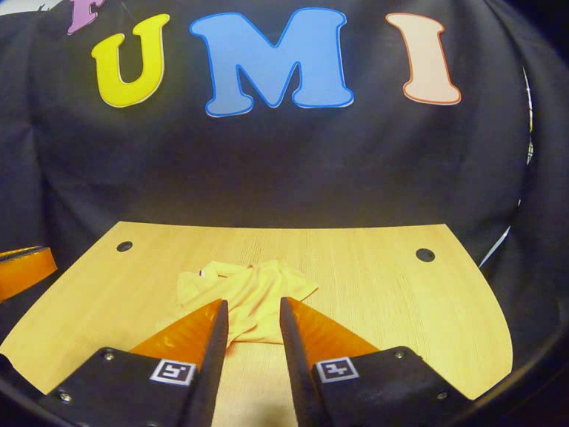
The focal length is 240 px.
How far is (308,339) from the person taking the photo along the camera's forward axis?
0.335 feet

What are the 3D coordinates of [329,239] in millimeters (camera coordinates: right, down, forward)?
(124, 80, 641)

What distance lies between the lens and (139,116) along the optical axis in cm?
53.2

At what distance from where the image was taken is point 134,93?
49.1cm

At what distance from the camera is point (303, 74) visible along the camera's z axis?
0.476 m

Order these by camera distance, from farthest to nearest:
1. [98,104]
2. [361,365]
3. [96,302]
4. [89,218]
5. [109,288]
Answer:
[89,218] > [98,104] > [109,288] > [96,302] > [361,365]

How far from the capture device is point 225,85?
495mm

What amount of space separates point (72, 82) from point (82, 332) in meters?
0.862

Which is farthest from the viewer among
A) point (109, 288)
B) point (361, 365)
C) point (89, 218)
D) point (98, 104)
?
point (89, 218)

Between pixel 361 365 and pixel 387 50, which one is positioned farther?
pixel 387 50

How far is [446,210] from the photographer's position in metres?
0.631

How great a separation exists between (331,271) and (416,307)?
8.52 inches

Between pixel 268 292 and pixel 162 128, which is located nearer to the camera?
pixel 268 292

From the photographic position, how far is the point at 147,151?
1.937 feet

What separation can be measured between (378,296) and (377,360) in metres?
0.416

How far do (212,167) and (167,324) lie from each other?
0.462 meters

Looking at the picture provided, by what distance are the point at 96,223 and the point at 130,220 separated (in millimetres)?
183

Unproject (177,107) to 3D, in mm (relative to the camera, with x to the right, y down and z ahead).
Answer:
(-276, -320, 524)

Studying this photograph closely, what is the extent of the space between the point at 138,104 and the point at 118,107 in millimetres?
79

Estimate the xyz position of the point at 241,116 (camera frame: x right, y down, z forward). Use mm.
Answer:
(-101, -275, 540)

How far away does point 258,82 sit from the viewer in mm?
491

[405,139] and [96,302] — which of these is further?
[405,139]

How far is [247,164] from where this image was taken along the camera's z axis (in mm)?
612
